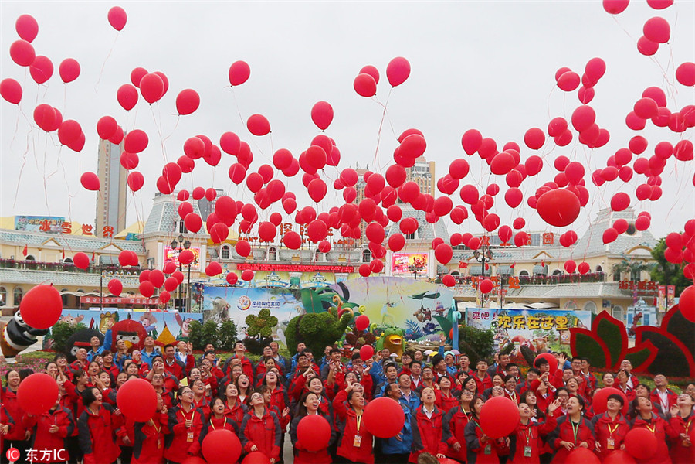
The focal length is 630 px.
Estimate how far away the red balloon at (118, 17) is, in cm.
874.2
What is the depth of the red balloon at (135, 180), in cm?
1060.9
